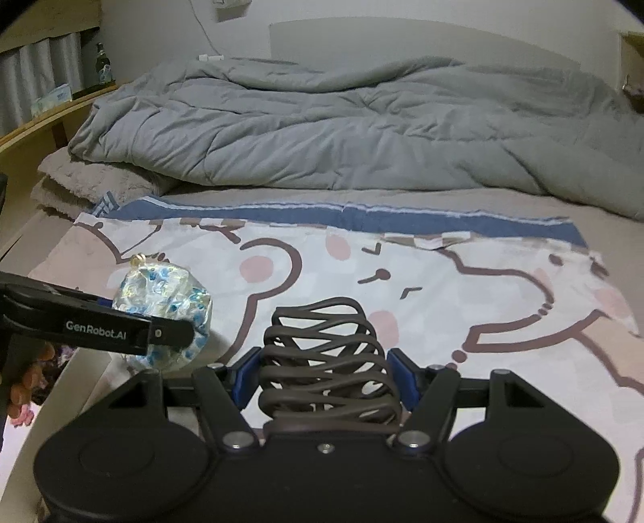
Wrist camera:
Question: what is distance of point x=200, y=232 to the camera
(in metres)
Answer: About 0.404 m from the camera.

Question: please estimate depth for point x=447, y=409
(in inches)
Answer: Depth: 2.6 in.

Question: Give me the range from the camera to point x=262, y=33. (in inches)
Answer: Depth: 30.6 in.

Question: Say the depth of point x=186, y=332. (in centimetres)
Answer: That's 18.4 cm.

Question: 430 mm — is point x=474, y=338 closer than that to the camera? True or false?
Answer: true

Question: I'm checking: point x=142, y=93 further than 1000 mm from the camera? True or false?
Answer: false

